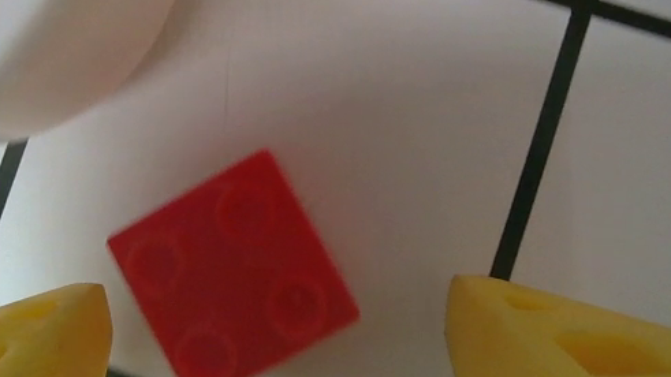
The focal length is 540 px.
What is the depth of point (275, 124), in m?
0.108
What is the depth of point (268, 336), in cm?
8.3
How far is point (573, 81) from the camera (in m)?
0.104
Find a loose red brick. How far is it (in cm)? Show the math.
Location: (234, 275)
Opposite edges: (183, 194), (279, 363)
Size in pixels = √((279 − 183)² + (363 − 194)²) = 194 px
Actual size ≈ 3.0 cm
Distance = focal length × actual size ÷ size in pixels = 540 × 3.0 ÷ 194 = 8.4 cm
